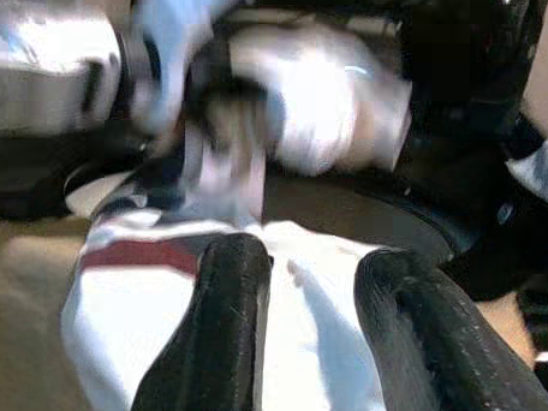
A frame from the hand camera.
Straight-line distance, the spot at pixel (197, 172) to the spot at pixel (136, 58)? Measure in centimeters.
7.5
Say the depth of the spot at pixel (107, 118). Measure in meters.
0.267
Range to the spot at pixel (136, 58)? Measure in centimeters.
25.4
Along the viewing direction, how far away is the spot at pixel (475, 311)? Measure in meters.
0.073
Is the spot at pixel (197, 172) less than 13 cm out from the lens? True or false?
False.
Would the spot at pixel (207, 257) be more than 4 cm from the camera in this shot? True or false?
True.
